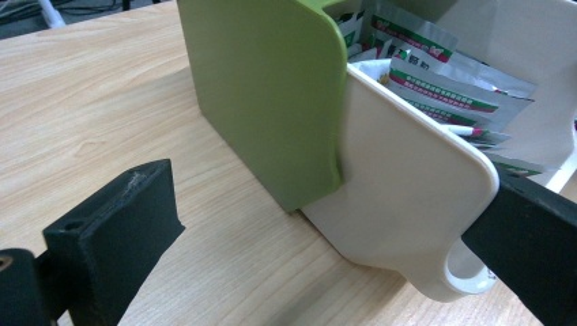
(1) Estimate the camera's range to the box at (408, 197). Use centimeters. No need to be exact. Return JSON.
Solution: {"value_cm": 9}
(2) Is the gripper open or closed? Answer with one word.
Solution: Open
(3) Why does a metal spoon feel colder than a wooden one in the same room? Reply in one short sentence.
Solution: Metal conducts heat away from your hand faster than wood does.
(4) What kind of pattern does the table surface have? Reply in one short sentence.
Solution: The table has a light wood-grain pattern.
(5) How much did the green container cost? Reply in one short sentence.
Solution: I can't tell its price from the photo.
